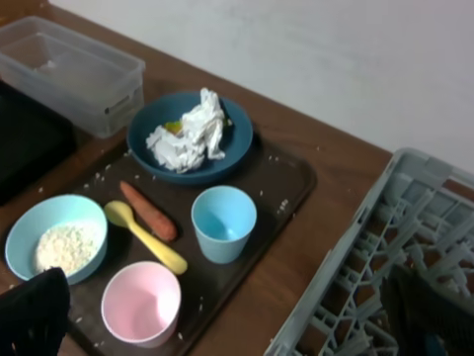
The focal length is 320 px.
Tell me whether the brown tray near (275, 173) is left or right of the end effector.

right

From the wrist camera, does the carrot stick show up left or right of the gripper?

left

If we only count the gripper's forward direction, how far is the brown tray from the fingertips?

40.9 cm

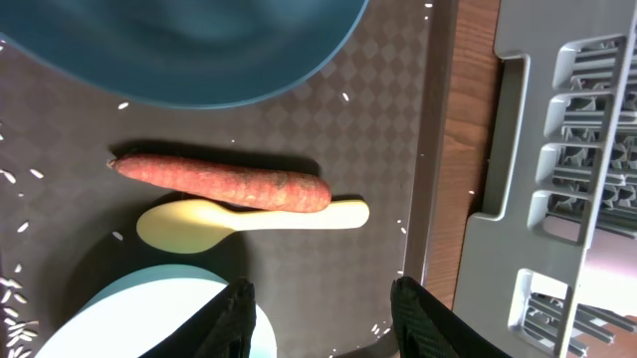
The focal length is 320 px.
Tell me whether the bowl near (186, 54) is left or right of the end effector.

left

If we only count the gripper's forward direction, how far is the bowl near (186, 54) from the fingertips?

11.8 cm

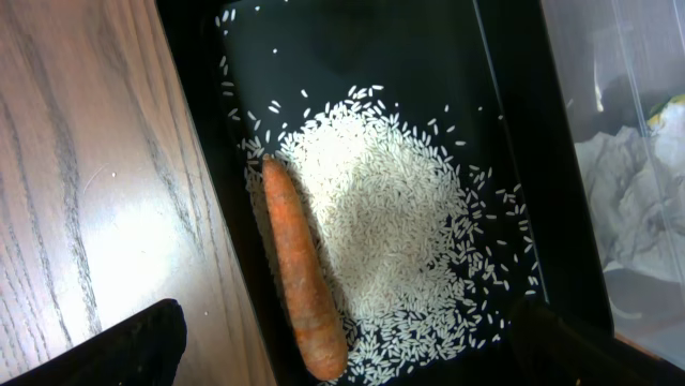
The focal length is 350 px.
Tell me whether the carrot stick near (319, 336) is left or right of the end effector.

left

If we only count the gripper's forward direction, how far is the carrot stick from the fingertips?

6.3 cm

